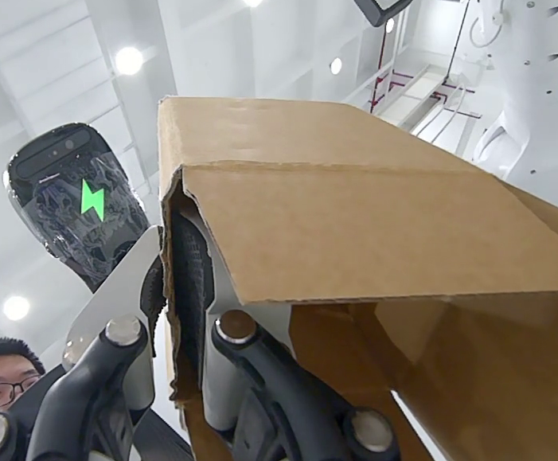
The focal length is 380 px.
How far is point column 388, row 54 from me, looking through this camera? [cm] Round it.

642cm

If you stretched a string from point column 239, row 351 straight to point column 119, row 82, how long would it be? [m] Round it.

3.66m

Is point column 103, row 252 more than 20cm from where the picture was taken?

yes

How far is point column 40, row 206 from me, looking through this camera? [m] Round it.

0.42m

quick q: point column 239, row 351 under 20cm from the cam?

yes

